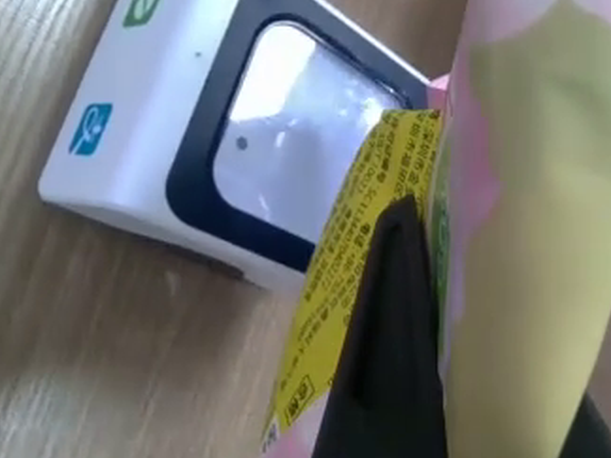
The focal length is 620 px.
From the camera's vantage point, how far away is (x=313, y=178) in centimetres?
22.7

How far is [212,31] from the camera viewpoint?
0.648 ft

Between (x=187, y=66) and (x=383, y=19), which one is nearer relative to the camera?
(x=187, y=66)

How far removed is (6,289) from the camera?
0.753ft

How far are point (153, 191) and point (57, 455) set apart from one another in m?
0.126

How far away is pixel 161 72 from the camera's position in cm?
19.2

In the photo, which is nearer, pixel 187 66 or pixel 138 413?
pixel 187 66

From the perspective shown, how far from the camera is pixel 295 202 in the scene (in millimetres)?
224

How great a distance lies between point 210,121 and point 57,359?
0.374 ft

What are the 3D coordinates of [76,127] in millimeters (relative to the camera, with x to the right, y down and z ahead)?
(-77, -34, 221)

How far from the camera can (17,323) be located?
0.767 feet

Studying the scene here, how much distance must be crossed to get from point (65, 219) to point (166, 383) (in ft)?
0.277

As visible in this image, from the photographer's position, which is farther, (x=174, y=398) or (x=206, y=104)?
(x=174, y=398)

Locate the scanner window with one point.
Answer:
(276, 110)

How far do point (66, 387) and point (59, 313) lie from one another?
30mm

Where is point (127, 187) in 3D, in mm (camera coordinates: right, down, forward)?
(-52, -12, 189)

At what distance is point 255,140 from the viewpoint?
0.694ft

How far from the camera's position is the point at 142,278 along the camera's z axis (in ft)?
0.860
